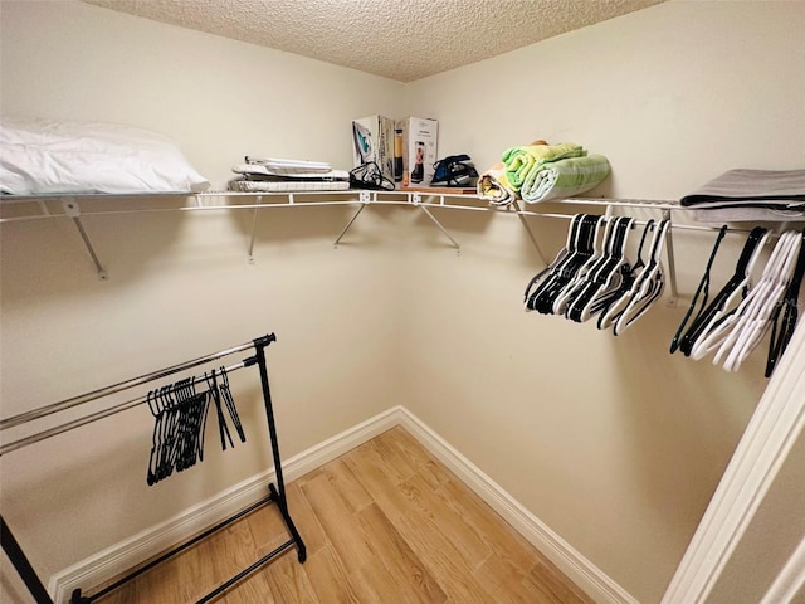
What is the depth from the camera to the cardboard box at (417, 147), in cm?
163.4
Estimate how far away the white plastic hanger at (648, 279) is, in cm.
88.8
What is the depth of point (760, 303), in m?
0.730
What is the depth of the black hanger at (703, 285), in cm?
80.7
